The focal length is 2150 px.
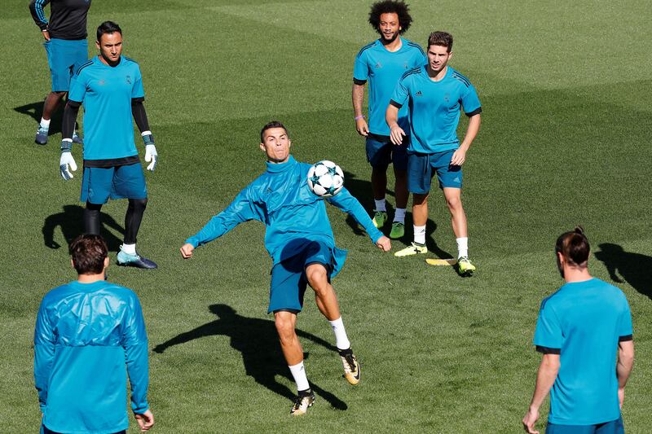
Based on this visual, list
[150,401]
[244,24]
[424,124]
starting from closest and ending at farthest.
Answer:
[150,401], [424,124], [244,24]

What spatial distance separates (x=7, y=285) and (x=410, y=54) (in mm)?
6183

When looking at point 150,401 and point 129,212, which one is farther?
point 129,212

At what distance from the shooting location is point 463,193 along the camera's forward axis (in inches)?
1163

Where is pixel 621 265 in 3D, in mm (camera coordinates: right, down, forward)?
(3346, 545, 24359)

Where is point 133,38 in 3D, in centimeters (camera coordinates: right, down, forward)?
(-430, -398, 4800)

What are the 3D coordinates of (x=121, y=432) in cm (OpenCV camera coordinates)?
(-128, 136, 1352)

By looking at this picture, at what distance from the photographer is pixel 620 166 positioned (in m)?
31.7

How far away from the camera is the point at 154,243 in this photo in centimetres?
2606

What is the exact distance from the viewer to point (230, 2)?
187 ft

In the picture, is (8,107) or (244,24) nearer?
(8,107)

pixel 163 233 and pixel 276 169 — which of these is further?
pixel 163 233

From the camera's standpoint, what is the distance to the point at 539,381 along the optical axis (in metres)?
12.8

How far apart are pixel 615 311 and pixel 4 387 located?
23.9ft

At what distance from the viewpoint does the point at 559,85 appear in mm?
41656

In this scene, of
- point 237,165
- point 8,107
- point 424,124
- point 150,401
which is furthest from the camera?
point 8,107

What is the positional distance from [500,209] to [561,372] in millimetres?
15287

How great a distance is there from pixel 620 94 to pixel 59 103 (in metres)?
10.7

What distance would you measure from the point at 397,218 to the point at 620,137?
29.1ft

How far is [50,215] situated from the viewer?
2789 cm

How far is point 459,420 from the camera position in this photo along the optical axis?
1734 centimetres

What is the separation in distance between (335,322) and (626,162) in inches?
590

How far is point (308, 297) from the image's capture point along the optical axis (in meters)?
22.8
